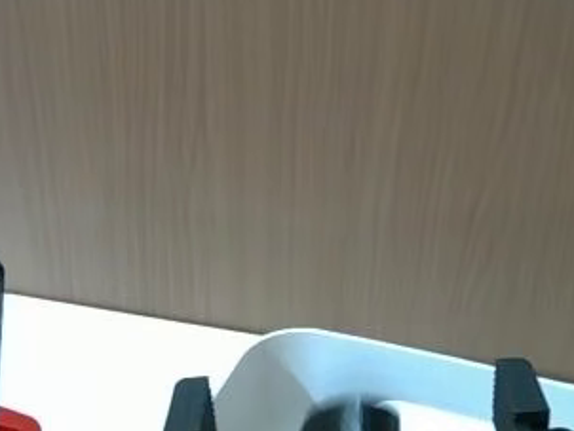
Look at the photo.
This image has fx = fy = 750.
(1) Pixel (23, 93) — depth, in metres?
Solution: Looks like 0.501 metres.
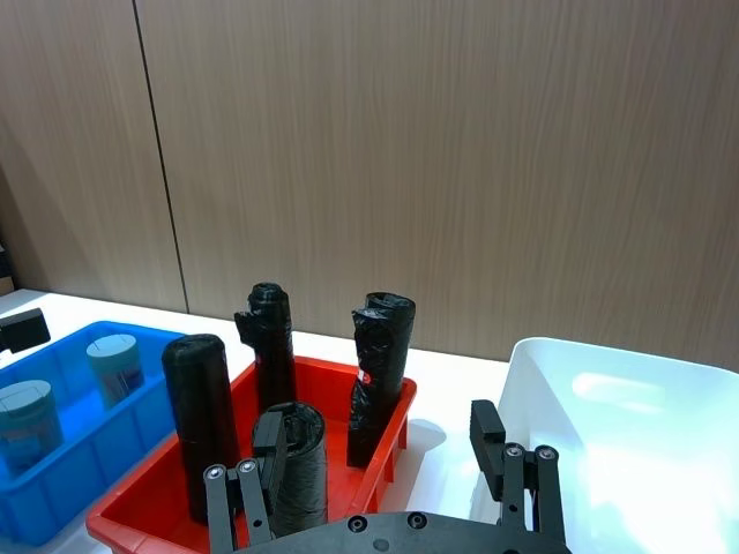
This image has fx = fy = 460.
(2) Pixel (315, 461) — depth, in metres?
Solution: Looks like 0.241 metres.
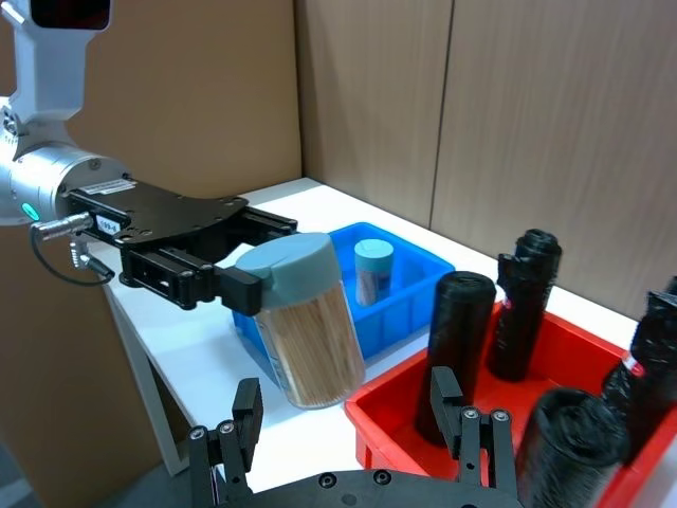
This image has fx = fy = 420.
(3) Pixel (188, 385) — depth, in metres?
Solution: Looks like 0.439 metres.
